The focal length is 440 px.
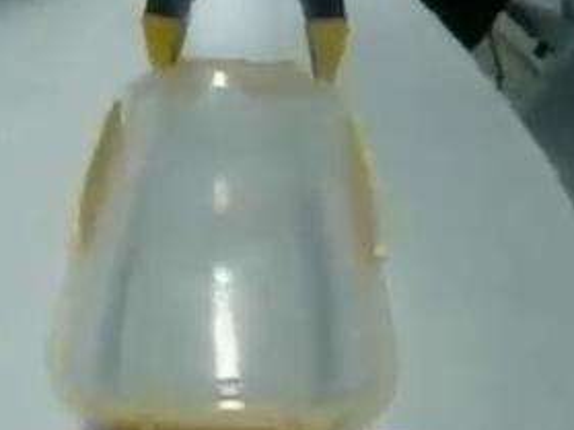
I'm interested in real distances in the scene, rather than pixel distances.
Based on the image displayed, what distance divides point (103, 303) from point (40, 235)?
0.06 m

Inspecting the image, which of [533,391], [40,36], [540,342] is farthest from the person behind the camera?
[40,36]

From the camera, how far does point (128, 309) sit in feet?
0.64

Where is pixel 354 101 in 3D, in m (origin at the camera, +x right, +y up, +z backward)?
(0.056, 0.090, -0.341)

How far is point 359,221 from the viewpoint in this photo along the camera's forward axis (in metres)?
0.26

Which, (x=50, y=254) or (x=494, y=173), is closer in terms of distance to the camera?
(x=50, y=254)

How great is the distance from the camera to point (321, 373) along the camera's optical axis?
0.631ft

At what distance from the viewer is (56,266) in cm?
20.7

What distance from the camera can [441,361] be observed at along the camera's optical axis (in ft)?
0.68

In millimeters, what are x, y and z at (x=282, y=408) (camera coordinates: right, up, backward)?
(0, -84, -179)

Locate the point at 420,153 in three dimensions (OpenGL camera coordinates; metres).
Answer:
(0.100, 0.046, -0.311)

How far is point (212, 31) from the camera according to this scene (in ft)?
1.29

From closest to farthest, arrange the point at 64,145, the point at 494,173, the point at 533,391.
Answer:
1. the point at 533,391
2. the point at 64,145
3. the point at 494,173

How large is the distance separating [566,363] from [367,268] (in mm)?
142

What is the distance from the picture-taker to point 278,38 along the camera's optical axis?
39.9 centimetres

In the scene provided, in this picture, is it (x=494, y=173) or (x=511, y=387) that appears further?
(x=494, y=173)

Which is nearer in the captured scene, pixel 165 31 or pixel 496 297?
pixel 165 31

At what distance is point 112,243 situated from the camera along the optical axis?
21.9 cm

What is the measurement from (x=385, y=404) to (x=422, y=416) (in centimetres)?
2.0

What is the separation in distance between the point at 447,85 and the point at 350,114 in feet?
0.43

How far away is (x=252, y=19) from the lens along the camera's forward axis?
0.42 m

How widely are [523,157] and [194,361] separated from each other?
0.31 meters

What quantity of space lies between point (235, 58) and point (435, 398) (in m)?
0.30
